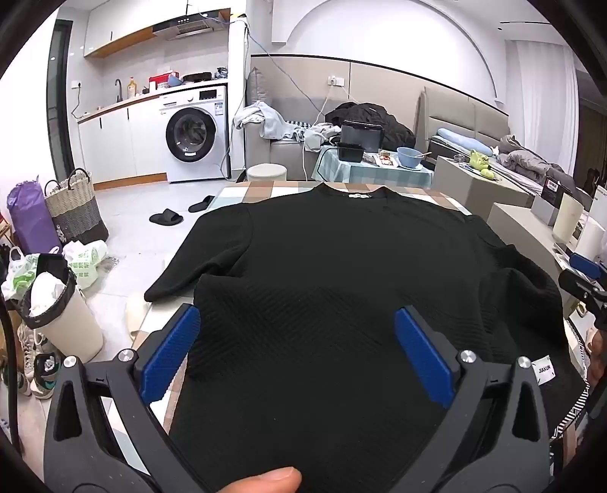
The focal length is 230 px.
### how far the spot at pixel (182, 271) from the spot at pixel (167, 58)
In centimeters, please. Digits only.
281.4

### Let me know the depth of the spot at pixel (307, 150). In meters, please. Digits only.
1.734

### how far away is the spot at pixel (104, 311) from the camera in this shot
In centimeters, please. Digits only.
77.3

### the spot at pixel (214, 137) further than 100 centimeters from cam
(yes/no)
yes

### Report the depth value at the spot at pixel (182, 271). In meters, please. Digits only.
0.383

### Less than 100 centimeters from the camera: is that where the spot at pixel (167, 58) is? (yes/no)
no

